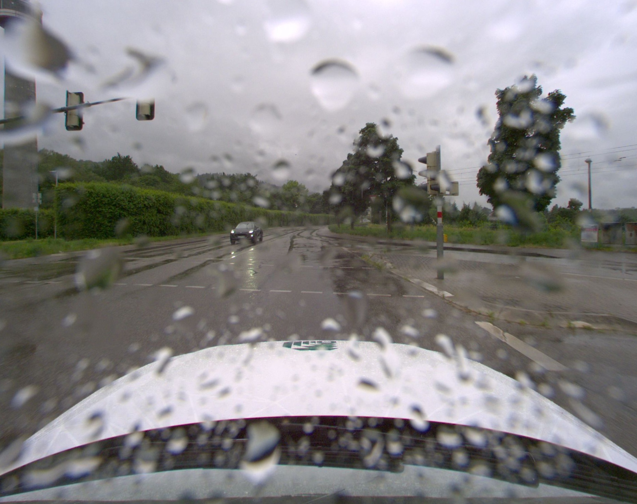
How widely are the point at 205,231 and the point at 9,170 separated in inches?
1857

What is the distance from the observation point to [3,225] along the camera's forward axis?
78.9ft

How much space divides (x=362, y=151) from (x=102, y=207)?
19.7 m

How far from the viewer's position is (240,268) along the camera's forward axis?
10591 mm

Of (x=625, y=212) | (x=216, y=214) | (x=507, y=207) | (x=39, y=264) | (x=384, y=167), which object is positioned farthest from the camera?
(x=625, y=212)

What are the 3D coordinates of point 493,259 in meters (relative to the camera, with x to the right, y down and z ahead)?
(6.81, 0.24, 13.31)

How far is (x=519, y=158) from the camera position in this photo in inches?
716

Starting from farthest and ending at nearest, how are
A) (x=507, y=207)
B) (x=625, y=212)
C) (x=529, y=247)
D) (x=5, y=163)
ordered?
1. (x=625, y=212)
2. (x=5, y=163)
3. (x=507, y=207)
4. (x=529, y=247)

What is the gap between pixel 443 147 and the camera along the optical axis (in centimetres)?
813

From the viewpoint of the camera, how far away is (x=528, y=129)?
1797cm

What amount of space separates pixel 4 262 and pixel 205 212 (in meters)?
23.2

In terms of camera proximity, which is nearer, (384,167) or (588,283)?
(588,283)

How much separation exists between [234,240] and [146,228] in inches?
332

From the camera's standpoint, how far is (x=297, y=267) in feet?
34.7

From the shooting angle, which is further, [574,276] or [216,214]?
[216,214]

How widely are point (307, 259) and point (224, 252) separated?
4.92 m

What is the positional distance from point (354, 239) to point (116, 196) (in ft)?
58.9

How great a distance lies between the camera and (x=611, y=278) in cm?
891

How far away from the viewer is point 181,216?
97.5ft

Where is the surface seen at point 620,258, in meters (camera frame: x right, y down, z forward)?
(12.18, 0.20, 13.98)

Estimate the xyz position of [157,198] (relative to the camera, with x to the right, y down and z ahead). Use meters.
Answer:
(-13.44, -4.42, 26.42)

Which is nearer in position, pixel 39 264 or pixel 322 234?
pixel 39 264

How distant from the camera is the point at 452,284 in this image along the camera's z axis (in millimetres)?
7796
